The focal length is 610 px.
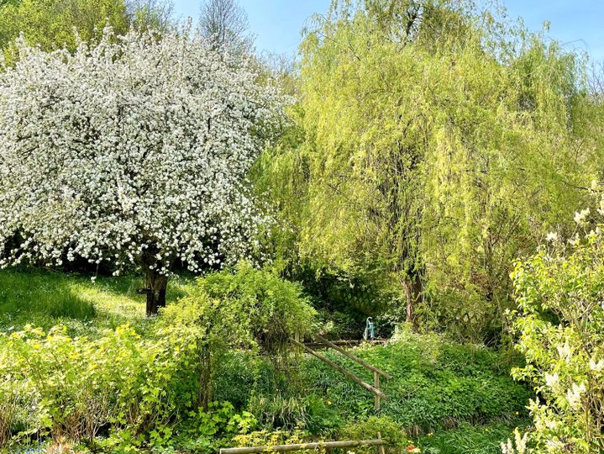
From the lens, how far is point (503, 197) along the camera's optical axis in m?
10.3

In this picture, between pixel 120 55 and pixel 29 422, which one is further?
pixel 120 55

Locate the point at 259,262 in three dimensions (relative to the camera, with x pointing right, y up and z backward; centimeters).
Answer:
(-99, -83, -1395)

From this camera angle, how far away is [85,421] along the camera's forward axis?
7.68 metres

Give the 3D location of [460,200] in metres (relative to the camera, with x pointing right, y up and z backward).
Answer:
(2.71, 0.45, -10.40)

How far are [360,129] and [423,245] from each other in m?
2.62

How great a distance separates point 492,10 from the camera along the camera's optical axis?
12.3 m

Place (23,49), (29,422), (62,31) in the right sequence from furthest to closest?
1. (62,31)
2. (23,49)
3. (29,422)

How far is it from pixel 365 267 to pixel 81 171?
7782 mm

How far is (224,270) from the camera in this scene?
9.91m

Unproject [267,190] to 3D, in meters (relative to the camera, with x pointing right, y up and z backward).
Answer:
(-0.73, 0.77, -12.83)

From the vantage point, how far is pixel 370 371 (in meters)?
11.0

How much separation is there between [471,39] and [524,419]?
7163 mm

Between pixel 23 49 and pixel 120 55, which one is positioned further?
pixel 120 55

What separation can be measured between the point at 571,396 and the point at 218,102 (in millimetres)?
10168

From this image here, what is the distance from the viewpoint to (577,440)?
4.81 meters

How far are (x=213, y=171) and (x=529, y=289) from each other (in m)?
7.81

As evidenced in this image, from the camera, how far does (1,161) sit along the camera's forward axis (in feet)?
38.6

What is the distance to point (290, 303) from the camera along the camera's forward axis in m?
9.17

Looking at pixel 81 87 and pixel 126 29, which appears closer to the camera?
pixel 81 87

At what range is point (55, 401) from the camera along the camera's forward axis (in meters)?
7.29

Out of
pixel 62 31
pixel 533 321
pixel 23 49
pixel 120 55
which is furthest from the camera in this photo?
pixel 62 31

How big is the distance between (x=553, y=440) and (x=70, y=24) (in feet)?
69.7
